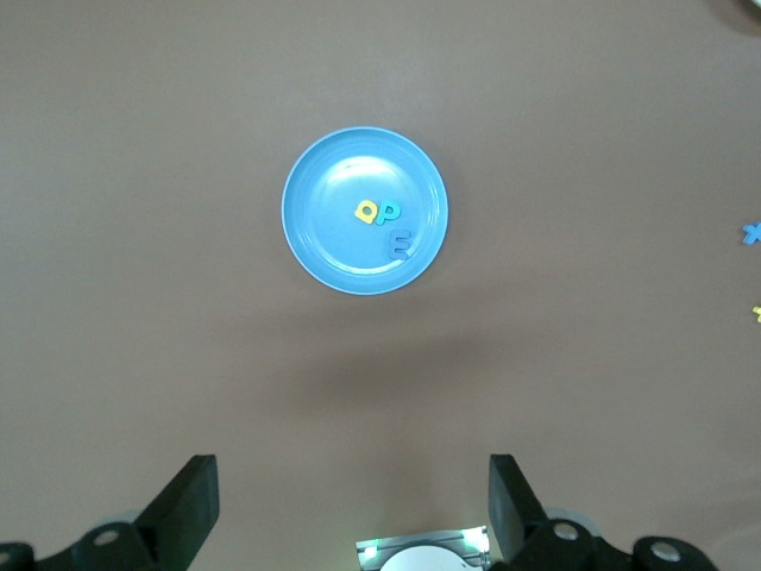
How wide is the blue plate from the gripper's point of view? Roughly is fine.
8 inches
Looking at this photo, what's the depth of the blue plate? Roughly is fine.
22 inches
